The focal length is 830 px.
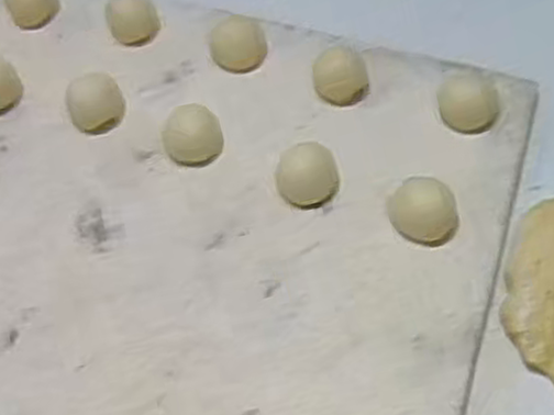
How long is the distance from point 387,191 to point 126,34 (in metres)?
0.289

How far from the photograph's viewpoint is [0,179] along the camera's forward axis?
700 millimetres

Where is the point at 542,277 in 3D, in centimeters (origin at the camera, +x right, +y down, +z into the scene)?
(19.6, 5.1, 61.5)

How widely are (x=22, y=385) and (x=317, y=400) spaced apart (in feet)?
0.703

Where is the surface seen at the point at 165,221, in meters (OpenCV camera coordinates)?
(-0.091, 0.011, 0.668)

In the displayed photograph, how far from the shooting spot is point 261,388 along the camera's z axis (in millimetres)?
590

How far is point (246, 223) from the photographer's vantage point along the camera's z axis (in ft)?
2.179

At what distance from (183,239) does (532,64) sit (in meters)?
0.380

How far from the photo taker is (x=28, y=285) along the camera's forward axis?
643mm

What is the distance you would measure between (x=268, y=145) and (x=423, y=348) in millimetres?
214

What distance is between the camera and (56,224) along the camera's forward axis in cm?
67.3

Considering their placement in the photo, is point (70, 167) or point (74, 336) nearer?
point (74, 336)

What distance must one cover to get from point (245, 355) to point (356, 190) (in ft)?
0.534

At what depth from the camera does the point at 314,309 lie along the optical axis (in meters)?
0.622

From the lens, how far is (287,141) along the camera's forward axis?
0.696 meters

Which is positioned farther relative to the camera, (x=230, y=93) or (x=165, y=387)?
(x=230, y=93)

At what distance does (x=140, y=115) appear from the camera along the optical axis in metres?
0.723

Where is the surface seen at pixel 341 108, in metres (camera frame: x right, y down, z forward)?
(0.055, -0.086, 0.711)

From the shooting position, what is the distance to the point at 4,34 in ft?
2.571

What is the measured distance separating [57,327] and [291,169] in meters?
0.220

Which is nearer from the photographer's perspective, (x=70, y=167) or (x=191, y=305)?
(x=191, y=305)
